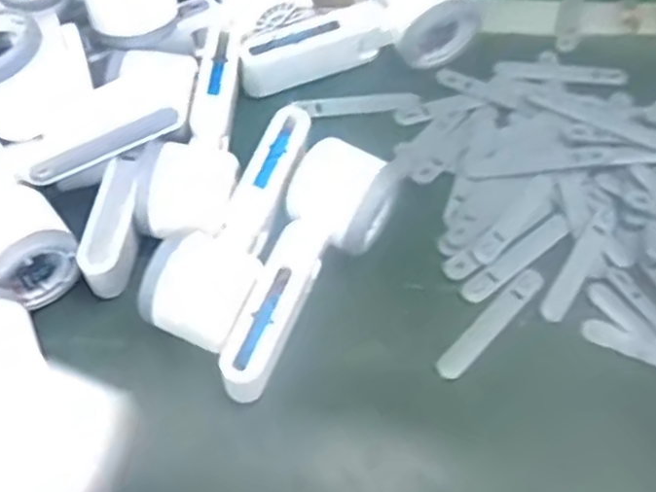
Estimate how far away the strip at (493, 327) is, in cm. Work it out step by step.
Endpoints: (537, 272), (440, 377)
Actual size ≈ 8.5 cm
Size in pixels = √((537 − 440)² + (377 − 272)²) = 143 px
Focal length ≈ 710 px
Depth = focal length × actual size ÷ size in pixels = 710 × 8.5 ÷ 143 = 42.2 cm
